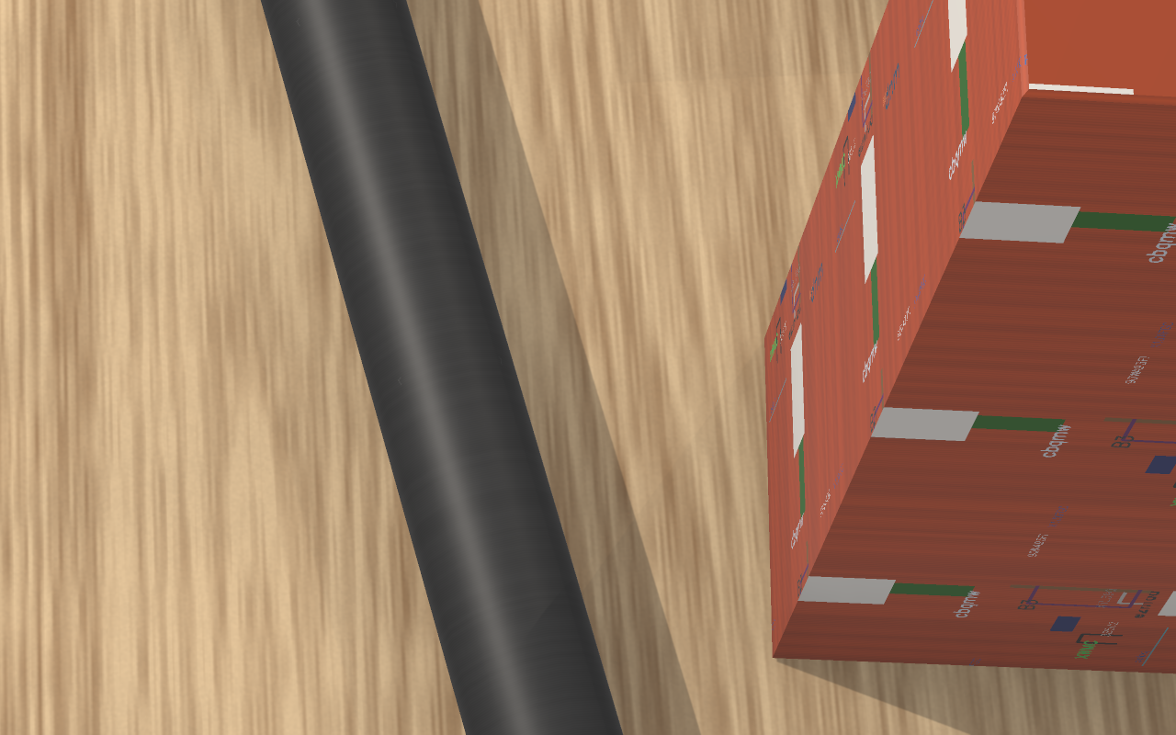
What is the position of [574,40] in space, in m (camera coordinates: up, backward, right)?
(0.059, -0.739, -0.002)

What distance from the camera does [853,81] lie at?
74.3cm

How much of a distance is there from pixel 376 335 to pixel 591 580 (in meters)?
0.06

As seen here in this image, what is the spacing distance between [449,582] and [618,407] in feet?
0.18

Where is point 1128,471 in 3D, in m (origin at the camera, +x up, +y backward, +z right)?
(-0.016, -0.622, 0.082)

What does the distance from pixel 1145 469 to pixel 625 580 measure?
0.11 m

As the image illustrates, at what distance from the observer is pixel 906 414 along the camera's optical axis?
60.3 centimetres

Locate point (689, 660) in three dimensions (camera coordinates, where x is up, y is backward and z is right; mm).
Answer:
(-49, -692, 17)

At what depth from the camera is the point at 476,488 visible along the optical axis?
672 mm

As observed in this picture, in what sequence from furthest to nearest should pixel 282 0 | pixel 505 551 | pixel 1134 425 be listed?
pixel 282 0
pixel 505 551
pixel 1134 425

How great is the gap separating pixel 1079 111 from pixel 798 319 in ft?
0.55

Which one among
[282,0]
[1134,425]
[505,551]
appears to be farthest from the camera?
[282,0]

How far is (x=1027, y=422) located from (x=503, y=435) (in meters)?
0.11

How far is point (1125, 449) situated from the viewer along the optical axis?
0.61 m

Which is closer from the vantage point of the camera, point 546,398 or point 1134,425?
point 1134,425

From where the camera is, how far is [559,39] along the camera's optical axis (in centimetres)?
73.9

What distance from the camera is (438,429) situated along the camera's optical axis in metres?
0.68

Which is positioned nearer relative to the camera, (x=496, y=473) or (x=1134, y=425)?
(x=1134, y=425)

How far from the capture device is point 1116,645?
688 millimetres

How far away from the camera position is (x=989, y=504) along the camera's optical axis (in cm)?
63.4

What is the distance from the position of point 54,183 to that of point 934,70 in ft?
0.66

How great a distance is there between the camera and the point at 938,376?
59.1 cm

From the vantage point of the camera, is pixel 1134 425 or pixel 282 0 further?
pixel 282 0
